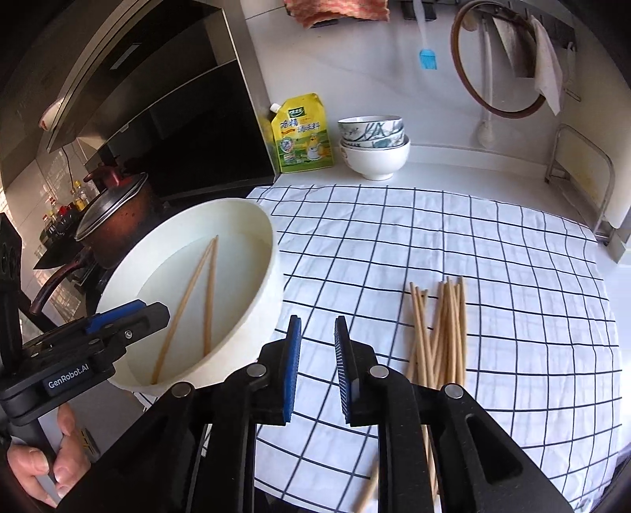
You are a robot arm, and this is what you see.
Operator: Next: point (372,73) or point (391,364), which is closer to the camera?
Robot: point (391,364)
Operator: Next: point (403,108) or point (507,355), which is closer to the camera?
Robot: point (507,355)
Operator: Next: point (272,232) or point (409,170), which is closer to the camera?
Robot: point (272,232)
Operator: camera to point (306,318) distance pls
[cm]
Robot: 26.4 cm
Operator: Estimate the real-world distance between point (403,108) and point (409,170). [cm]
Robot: 13.6 cm
